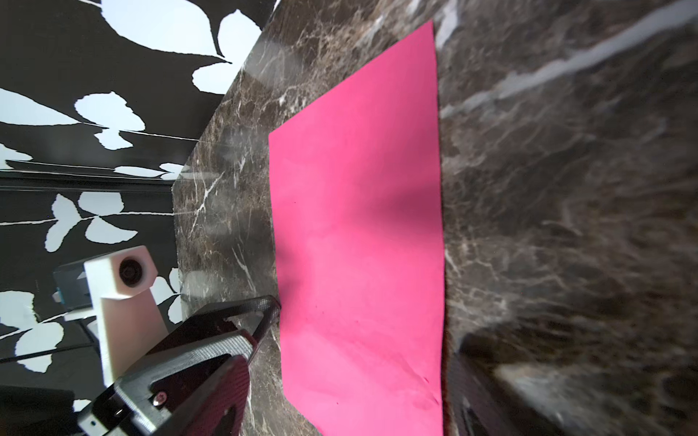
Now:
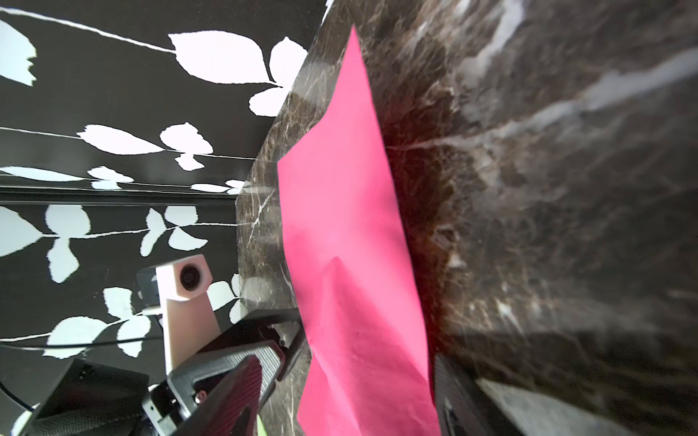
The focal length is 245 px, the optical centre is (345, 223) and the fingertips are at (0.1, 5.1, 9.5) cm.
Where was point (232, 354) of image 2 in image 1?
[197, 349]
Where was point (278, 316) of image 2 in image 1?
[238, 307]
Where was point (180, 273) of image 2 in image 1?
[119, 268]
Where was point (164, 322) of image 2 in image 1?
[99, 325]
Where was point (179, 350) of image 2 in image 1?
[121, 355]
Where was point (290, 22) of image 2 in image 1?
out of view
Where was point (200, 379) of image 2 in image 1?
[158, 379]
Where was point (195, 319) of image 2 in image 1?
[138, 319]
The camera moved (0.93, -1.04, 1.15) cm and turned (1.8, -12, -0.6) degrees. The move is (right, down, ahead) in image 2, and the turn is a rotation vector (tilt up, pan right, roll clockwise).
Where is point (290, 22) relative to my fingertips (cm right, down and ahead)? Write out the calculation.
Same point in image 1: out of view, so can't triangulate
Depth ≈ 22.2 cm
Right of the camera ≈ -5.0 cm
Down from the camera ≈ -17.1 cm
Offset = (right, down, depth) − fingertips = (-5.0, -17.1, 22.2) − (0.1, 5.1, 9.5) = (-5.1, -22.2, 12.7) cm
Between the fingers? no
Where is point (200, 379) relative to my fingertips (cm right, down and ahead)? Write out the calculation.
Same point in image 1: (158, 379)
Lens distortion: small
Without the rotation = (158, 379) rotated by (-1.8, 12, 0.6) degrees = (225, 368)
Disparity in x = 225 − 200 = 25 px
Pixels from centre = 225 − 345 = -120 px
Depth = (focal length × move right − pixels from centre × move ahead) / disparity = (245 × 0.93 − (-120) × 1.15) / 25 = (227.85 − (-138)) / 25 = 365.85 / 25 = 14.6 cm
Right of the camera ≈ -8.6 cm
Down from the camera ≈ 8.7 cm
Offset = (right, down, depth) − fingertips = (-8.6, 8.7, 14.6) − (0.1, 5.1, 9.5) = (-8.7, 3.6, 5.1) cm
Between the fingers? no
